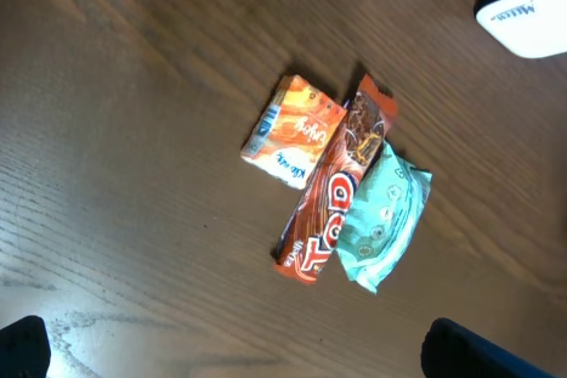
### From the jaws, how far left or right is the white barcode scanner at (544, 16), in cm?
Best guess: 24.9 centimeters right.

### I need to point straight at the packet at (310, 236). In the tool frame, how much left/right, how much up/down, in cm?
Shift 6.5 centimeters right and 10.1 centimeters down.

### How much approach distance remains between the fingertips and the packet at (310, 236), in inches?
The packet at (310, 236): 8.5 inches.

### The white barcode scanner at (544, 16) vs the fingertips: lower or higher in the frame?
In the frame, the white barcode scanner at (544, 16) appears higher than the fingertips.

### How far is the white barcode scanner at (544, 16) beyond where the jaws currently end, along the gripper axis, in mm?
Around 275 millimeters to go.

